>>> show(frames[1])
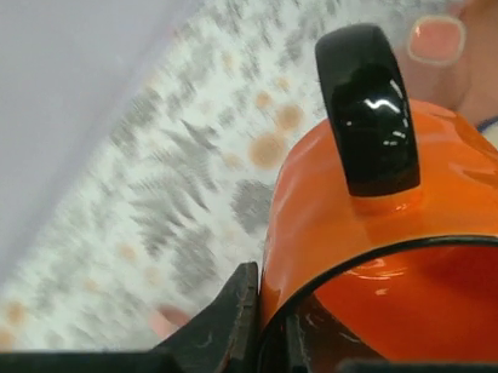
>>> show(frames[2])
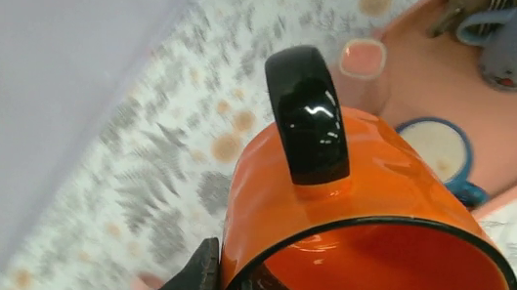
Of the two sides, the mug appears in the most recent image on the right.
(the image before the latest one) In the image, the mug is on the right.
